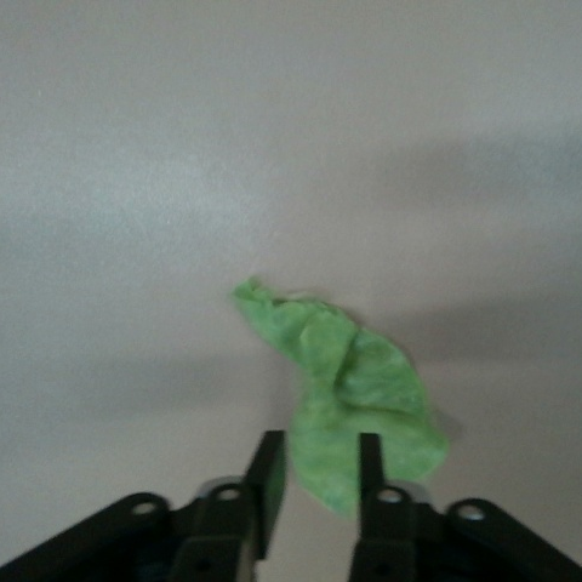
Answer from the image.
Relative to where the gripper currently aims, the crumpled lettuce at (x=349, y=376) lies 1.0 centimeters right and 0.7 centimeters up.
Ignoring sideways offset, the crumpled lettuce at (x=349, y=376) is ahead of the fingertips along the approach axis by 10.6 centimeters.
